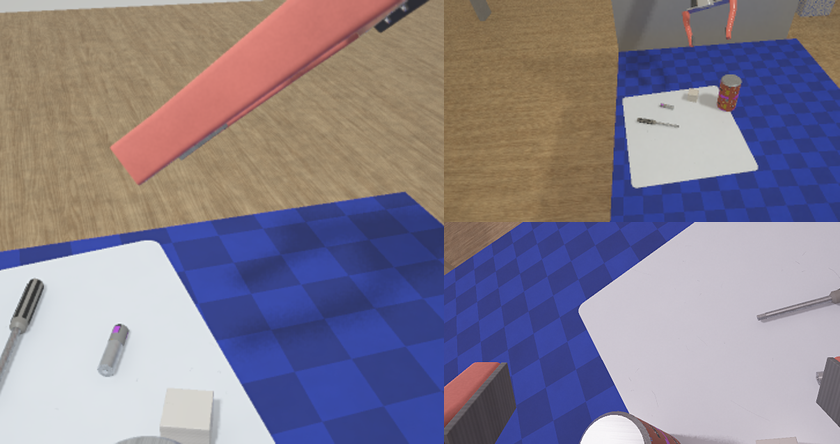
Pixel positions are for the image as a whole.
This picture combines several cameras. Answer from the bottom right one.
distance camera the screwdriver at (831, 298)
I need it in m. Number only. 0.329
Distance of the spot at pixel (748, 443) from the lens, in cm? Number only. 30.8
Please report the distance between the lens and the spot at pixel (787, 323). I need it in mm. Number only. 347
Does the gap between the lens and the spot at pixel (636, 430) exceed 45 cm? no
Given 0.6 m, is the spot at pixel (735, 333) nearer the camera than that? yes
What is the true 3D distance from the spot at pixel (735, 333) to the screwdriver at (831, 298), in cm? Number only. 11.0
